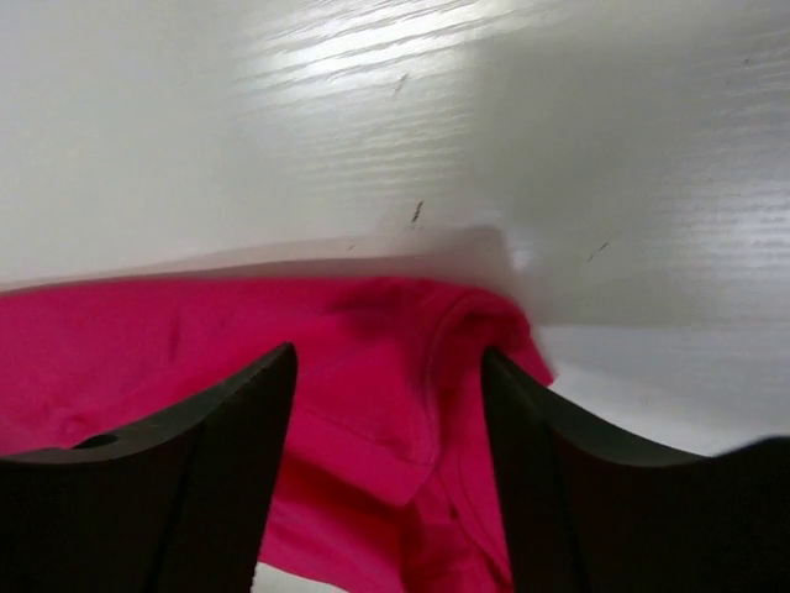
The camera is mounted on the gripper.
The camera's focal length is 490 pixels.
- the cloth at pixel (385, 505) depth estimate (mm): 217
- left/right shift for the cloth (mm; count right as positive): -3
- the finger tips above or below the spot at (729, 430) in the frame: above
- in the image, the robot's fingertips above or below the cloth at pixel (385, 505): above
